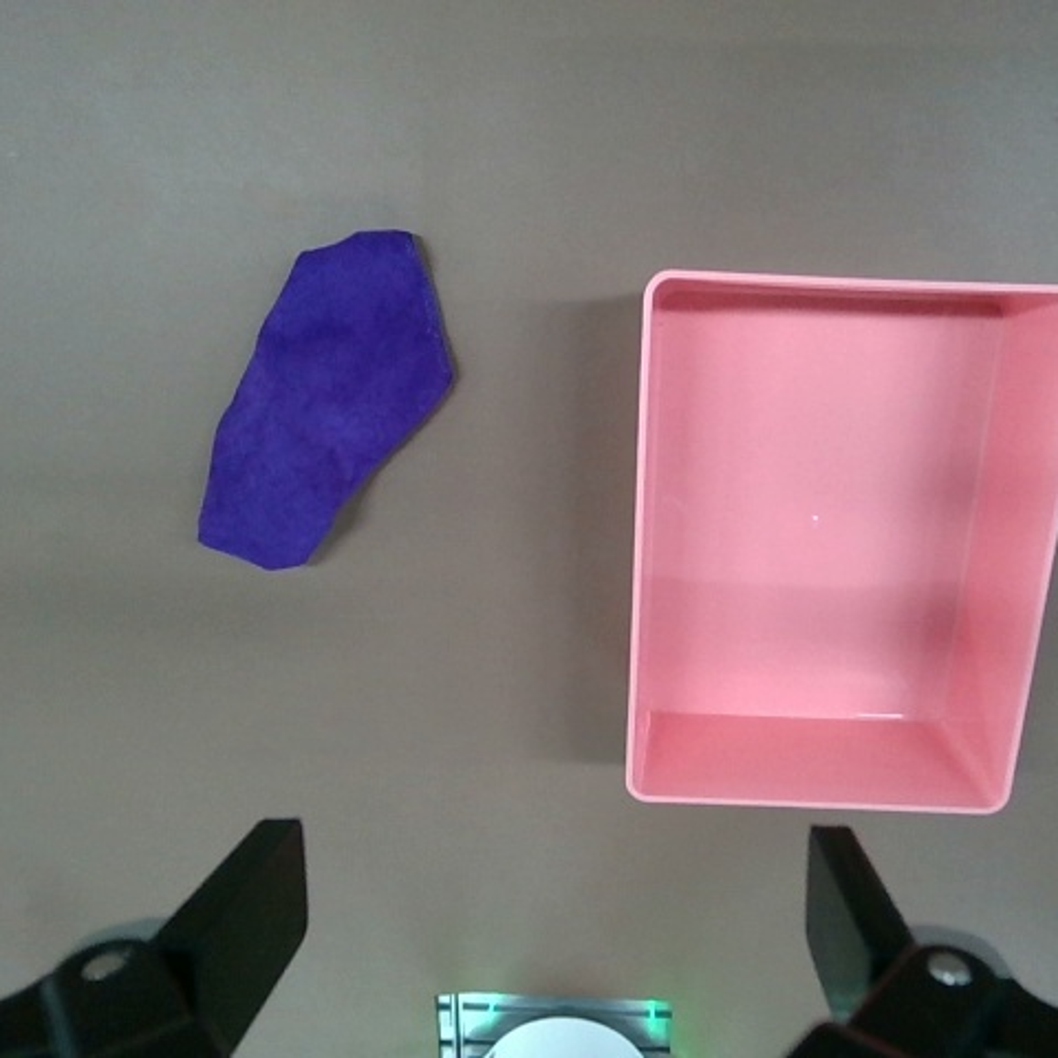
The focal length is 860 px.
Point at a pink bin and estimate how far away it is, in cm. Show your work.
Location: (854, 446)
Edges: (637, 534), (1051, 551)
Size in the image = √((1051 − 637)² + (551 − 534)²) = 414 px
Physical size ≈ 25.6 cm
Depth = focal length × physical size / size in the image = 860 × 25.6 / 414 = 53.2 cm
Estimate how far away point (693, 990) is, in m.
0.705
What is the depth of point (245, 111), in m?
0.520
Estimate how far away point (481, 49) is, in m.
0.507
